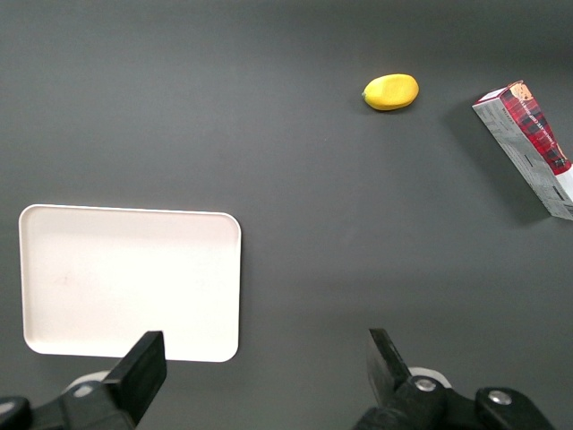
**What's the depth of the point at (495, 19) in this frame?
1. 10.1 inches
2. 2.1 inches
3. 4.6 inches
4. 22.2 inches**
4

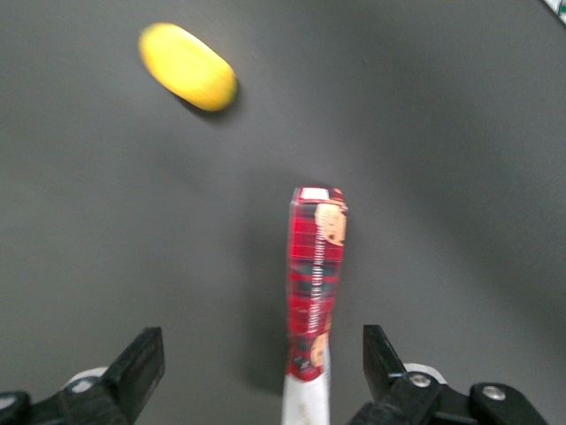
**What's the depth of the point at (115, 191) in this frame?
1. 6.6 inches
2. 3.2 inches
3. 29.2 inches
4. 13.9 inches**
4

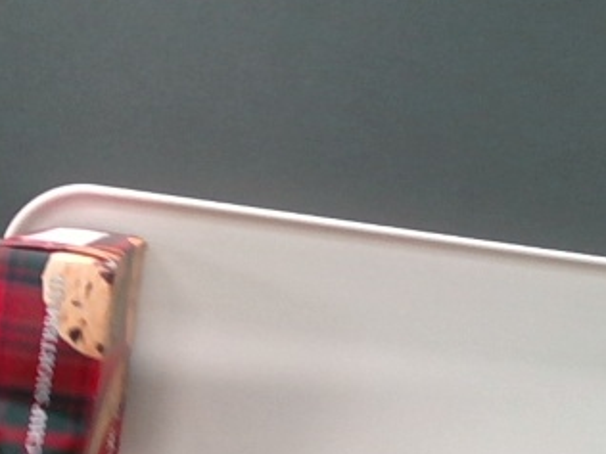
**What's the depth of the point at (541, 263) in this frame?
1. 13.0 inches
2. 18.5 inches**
1

